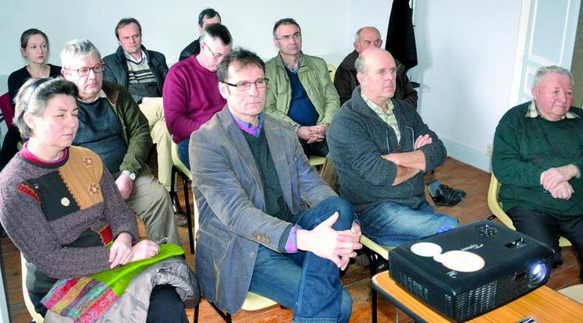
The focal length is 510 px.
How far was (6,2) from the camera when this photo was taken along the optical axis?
12.9 feet

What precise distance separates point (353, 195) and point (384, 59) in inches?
24.7

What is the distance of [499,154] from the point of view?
239cm

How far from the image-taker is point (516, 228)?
2.27 meters

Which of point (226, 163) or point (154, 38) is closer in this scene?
point (226, 163)

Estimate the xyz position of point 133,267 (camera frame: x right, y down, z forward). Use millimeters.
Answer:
(-497, 334, 1590)

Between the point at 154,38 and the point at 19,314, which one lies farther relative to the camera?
the point at 154,38

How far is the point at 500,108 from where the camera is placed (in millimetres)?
3986

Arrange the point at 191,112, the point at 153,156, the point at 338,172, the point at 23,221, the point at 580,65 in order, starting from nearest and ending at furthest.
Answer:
the point at 23,221 → the point at 338,172 → the point at 191,112 → the point at 580,65 → the point at 153,156

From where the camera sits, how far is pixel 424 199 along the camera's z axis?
2.30 meters

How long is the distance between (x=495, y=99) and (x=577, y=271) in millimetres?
1667

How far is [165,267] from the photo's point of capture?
5.33 feet

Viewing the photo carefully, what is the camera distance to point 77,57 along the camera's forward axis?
226 centimetres

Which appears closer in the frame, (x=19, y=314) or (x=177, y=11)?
(x=19, y=314)

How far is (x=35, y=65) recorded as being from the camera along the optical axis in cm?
357

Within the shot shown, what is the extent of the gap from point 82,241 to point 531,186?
1.89m

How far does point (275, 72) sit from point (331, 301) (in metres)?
1.95

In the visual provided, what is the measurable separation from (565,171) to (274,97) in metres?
1.72

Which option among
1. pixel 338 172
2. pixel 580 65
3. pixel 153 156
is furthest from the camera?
pixel 153 156

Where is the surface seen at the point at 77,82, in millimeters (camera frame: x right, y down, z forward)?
(-961, -356, 2275)

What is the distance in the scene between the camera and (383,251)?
1994 mm

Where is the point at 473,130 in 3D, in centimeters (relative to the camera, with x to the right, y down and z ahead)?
(154, -26, 428)

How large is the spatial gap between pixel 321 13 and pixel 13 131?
3243 mm
